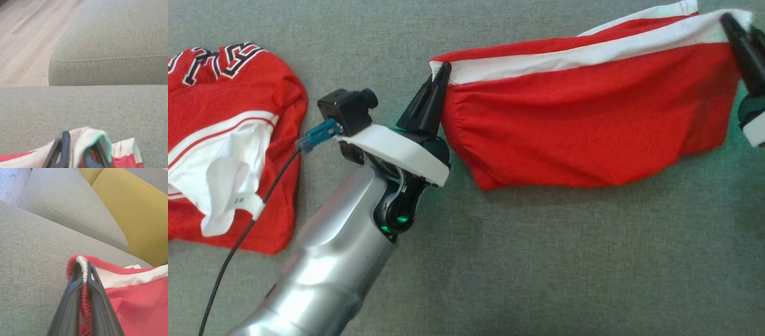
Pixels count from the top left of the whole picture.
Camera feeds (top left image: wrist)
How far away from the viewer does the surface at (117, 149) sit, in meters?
0.174 m.
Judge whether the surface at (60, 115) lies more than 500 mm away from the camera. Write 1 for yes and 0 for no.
0
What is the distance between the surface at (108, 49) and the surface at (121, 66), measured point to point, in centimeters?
4.3 cm.
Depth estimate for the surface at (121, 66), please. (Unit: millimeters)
401 mm.
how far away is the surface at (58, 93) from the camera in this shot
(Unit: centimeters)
31.4 cm.
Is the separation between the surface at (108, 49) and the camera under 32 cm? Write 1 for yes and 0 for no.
0
